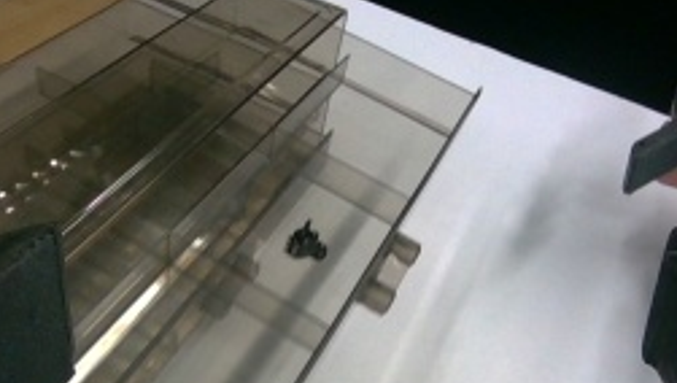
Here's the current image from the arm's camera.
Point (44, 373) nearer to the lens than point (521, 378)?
Yes.

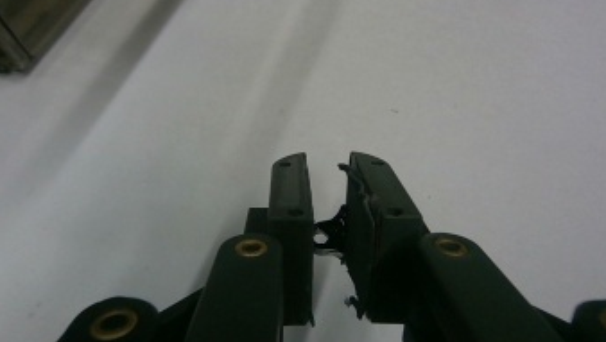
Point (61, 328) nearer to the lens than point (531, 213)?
Yes.

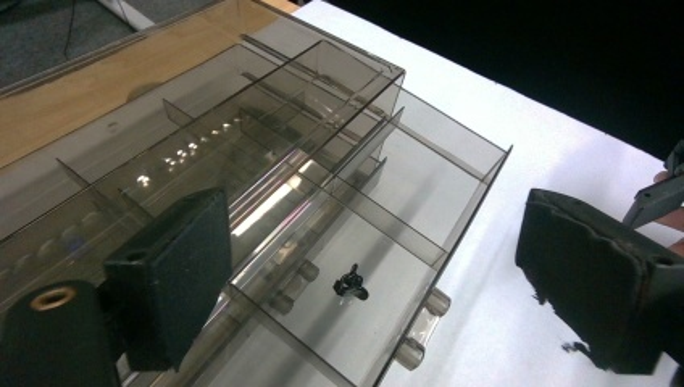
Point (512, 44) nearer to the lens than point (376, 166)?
No.

